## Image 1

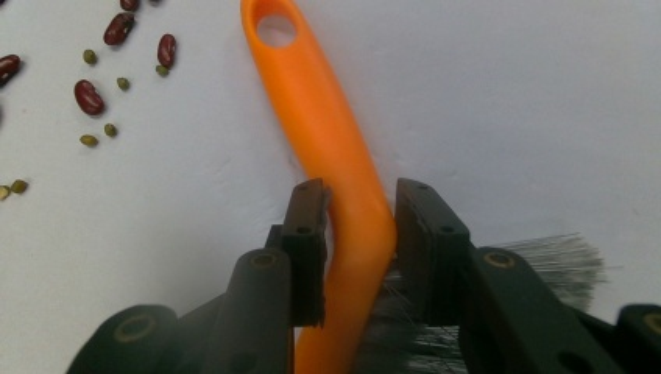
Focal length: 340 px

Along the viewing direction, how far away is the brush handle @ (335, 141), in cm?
about 9.4 centimeters
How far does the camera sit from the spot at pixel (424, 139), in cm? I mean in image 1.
about 12.1 centimeters
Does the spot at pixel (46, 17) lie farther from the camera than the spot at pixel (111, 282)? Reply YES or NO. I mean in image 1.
YES
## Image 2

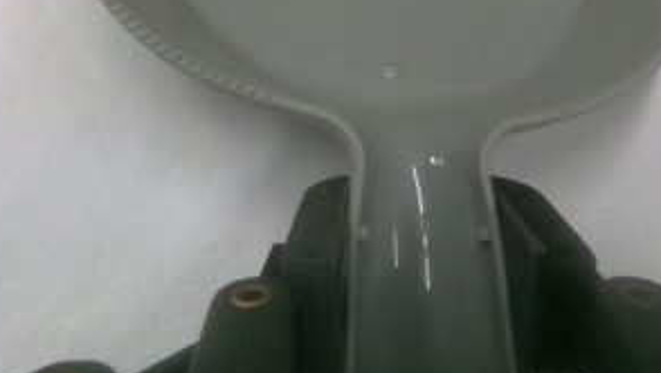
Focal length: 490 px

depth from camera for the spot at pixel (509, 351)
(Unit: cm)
about 7.3 centimeters
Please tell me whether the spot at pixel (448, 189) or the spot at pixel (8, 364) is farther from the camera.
the spot at pixel (8, 364)
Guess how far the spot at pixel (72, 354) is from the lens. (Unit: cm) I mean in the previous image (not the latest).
about 11.2 centimeters
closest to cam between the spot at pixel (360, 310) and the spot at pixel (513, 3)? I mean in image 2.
the spot at pixel (360, 310)
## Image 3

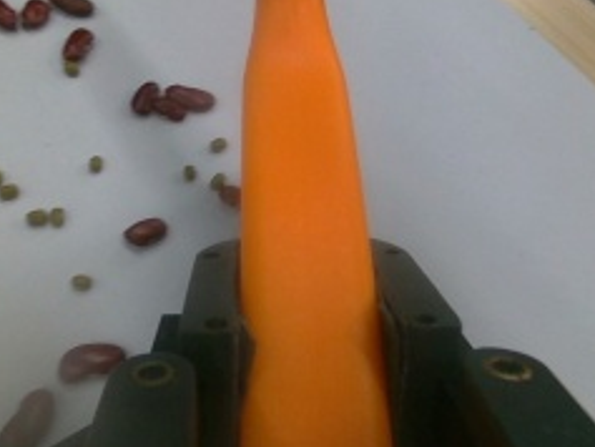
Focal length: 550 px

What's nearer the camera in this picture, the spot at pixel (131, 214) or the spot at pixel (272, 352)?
the spot at pixel (272, 352)
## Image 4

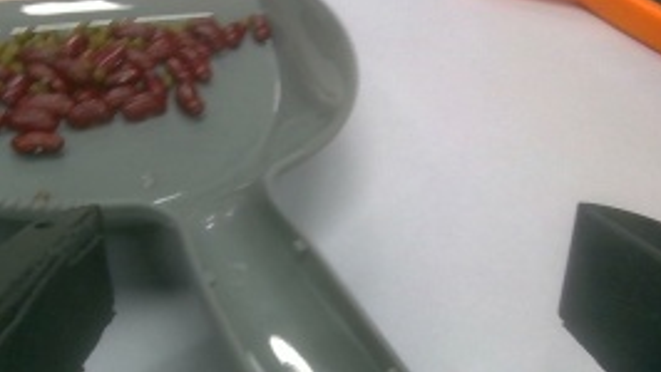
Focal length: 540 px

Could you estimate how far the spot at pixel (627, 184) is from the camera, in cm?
about 24.0 centimeters
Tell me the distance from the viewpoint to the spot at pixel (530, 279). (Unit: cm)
about 18.5 centimeters
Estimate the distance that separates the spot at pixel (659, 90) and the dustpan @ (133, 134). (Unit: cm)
about 28.5 centimeters
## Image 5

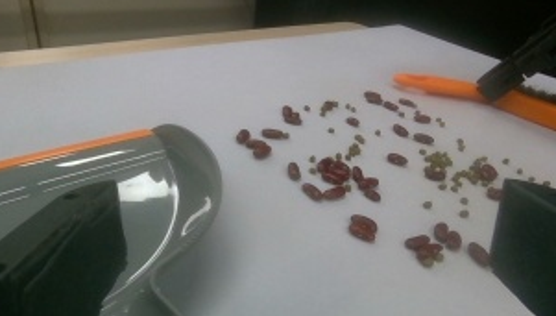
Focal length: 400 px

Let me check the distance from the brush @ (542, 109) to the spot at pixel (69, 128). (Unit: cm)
about 42.7 centimeters
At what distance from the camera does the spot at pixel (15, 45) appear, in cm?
about 125.6 centimeters
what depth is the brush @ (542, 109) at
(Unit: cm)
about 40.2 centimeters
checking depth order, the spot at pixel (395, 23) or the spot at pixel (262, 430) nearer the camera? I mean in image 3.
the spot at pixel (262, 430)
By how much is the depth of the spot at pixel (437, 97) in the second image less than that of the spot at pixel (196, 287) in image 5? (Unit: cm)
5.1 centimeters
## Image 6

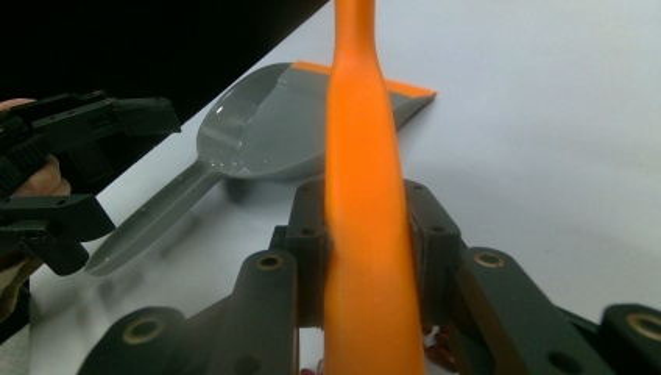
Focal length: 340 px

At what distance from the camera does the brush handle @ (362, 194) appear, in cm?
about 8.6 centimeters
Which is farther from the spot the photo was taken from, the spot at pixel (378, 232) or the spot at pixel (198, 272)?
the spot at pixel (198, 272)
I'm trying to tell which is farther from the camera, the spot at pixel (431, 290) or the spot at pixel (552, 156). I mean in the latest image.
the spot at pixel (552, 156)
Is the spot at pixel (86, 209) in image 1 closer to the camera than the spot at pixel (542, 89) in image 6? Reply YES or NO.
YES
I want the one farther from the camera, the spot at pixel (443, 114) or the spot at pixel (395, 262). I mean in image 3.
the spot at pixel (443, 114)
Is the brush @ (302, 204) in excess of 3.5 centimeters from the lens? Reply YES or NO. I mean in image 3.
YES
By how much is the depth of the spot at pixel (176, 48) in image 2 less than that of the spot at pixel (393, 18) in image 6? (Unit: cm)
25.2 centimeters
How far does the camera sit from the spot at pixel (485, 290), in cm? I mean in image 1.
about 6.1 centimeters
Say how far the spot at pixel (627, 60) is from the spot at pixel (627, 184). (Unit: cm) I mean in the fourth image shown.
about 12.2 centimeters
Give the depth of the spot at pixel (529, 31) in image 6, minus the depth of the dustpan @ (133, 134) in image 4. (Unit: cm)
7.6 centimeters
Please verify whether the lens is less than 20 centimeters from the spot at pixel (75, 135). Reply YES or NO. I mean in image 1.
YES
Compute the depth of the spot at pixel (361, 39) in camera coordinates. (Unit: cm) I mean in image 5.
about 58.2 centimeters
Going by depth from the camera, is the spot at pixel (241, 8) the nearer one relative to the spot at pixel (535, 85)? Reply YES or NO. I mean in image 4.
YES
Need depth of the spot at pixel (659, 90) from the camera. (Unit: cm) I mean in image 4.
about 31.2 centimeters
